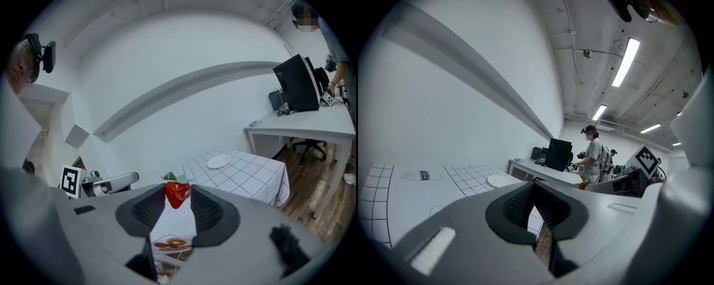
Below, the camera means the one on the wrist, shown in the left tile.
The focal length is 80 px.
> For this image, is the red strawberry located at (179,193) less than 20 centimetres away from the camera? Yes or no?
Yes
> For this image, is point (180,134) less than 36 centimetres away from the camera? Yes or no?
No
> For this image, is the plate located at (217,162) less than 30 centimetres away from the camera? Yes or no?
No
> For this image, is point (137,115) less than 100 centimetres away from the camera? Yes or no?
Yes
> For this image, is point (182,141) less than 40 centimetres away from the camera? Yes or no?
No
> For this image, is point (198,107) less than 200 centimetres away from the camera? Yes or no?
Yes
